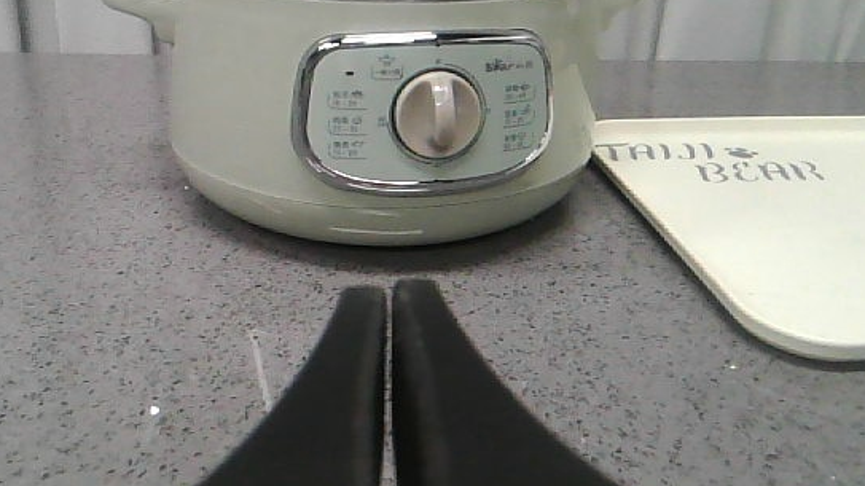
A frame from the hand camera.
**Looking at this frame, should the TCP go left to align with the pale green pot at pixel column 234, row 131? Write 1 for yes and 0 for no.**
1

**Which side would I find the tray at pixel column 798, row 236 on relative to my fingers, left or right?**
Right

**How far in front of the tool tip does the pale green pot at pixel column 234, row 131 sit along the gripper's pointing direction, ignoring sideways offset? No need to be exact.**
0.25 metres

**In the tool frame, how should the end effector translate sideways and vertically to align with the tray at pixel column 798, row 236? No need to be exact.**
Right 0.22 metres, then down 0.13 metres

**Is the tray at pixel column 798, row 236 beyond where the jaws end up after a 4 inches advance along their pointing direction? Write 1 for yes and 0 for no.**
1

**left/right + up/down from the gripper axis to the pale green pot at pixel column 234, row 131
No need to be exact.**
Left 0.07 metres, then down 0.06 metres

